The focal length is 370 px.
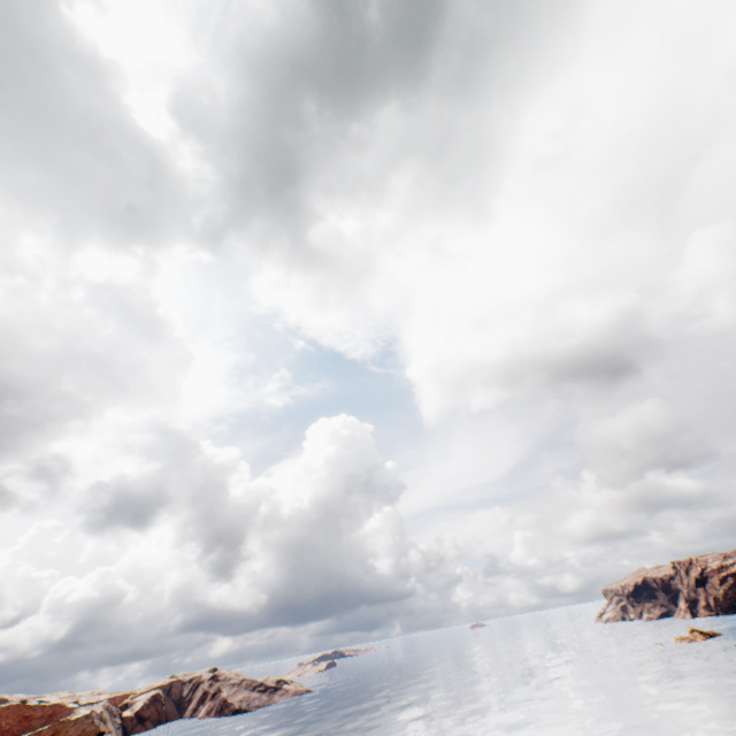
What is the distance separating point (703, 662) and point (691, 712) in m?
28.6

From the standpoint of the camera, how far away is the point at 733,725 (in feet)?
116

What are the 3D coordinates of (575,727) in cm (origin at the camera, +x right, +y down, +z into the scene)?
(2394, 4144, 4244)

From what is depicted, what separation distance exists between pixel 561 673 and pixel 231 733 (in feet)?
222

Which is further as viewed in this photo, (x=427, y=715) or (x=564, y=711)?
(x=427, y=715)

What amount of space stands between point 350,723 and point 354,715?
637 cm

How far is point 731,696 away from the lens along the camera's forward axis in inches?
1683

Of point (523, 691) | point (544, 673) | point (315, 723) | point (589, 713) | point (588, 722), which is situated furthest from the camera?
point (544, 673)

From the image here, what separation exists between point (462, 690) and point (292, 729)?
3337 centimetres

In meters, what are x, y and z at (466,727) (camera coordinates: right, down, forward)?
(13.36, 48.83, 50.00)

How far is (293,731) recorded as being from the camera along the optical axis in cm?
6625

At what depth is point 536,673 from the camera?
3004 inches

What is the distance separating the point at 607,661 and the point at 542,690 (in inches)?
920

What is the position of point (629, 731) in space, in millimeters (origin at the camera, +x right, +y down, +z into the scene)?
(27260, 37924, 38344)

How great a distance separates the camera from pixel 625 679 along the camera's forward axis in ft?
193

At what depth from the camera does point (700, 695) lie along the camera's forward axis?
45.1m

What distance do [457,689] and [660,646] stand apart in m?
45.0

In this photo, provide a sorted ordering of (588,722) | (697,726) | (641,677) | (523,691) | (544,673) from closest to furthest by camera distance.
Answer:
1. (697,726)
2. (588,722)
3. (641,677)
4. (523,691)
5. (544,673)

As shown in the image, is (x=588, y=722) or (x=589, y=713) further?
(x=589, y=713)

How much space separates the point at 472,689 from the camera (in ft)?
238

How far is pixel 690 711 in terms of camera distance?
40781mm

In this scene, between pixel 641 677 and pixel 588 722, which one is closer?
pixel 588 722

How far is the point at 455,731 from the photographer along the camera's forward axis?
4906 cm
